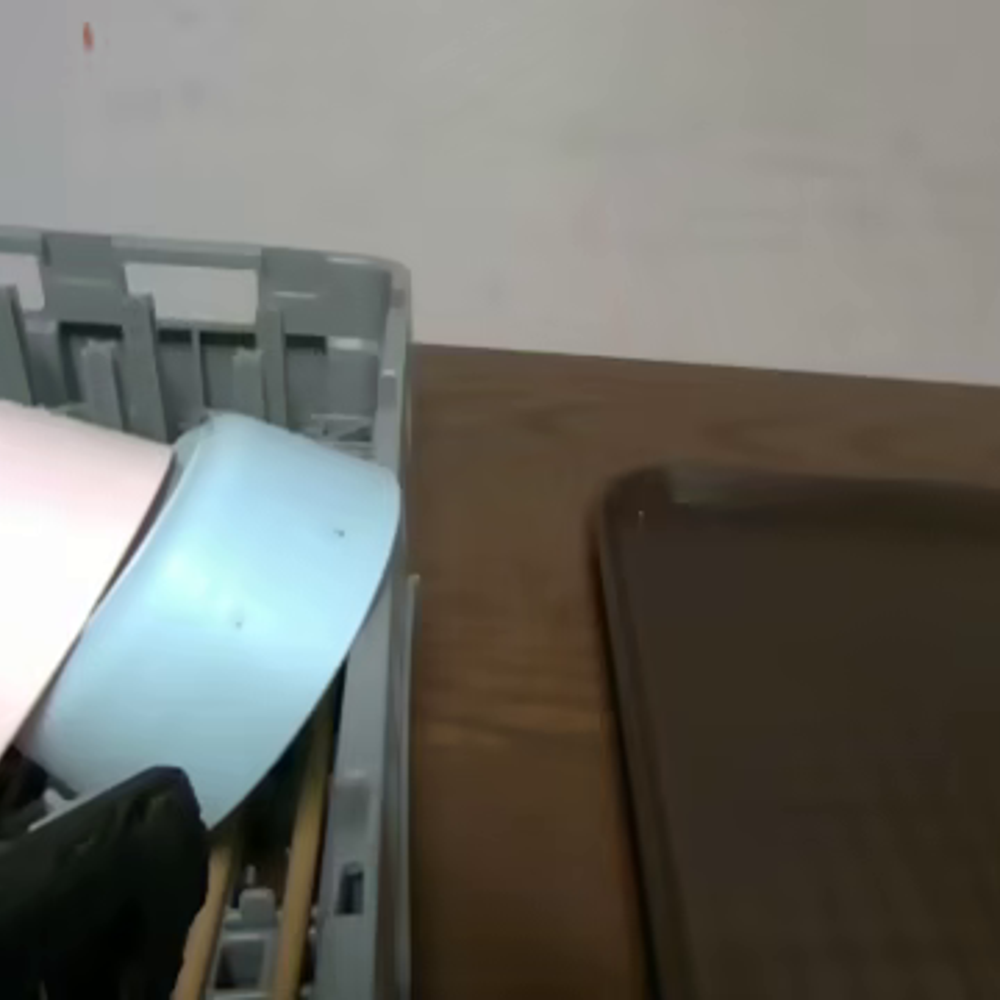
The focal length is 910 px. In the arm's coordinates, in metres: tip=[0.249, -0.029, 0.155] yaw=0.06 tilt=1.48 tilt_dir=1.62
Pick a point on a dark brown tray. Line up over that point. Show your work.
Dark brown tray: pixel (906, 643)
Where the gripper would land: below the picture
Offset right in the picture ≈ 0.156 m
Offset up in the picture ≈ 0.241 m
Picture right, in the arm's axes = (cos(yaw), sin(yaw)) = (cos(0.06), sin(0.06)) = (0.998, 0.060)
Picture up, in the arm's axes = (-sin(yaw), cos(yaw)) = (-0.060, 0.998)
Move = offset right · picture right + offset up · picture up = 0.156 · (0.998, 0.060) + 0.241 · (-0.060, 0.998) = (0.141, 0.250) m
New position = tip + move = (0.249, -0.029) + (0.141, 0.250) = (0.390, 0.221) m
Distance to move = √(0.141² + 0.250²) = 0.287 m
Lined up before moving (within 0.02 m)? 0.287 ≥ 0.02, so no
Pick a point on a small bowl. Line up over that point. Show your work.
Small bowl: pixel (220, 634)
Where the gripper would land: below the picture
Offset right in the picture ≈ -0.075 m
Offset up in the picture ≈ 0.088 m
Picture right, in the arm's axes = (cos(yaw), sin(yaw)) = (cos(0.06), sin(0.06)) = (0.998, 0.060)
Picture up, in the arm's axes = (-sin(yaw), cos(yaw)) = (-0.060, 0.998)
Move = offset right · picture right + offset up · picture up = -0.075 · (0.998, 0.060) + 0.088 · (-0.060, 0.998) = (-0.080, 0.083) m
New position = tip + move = (0.249, -0.029) + (-0.080, 0.083) = (0.169, 0.054) m
Distance to move = √((-0.080)² + 0.083²) = 0.115 m
Lined up before moving (within 0.02 m)? 0.115 ≥ 0.02, so no
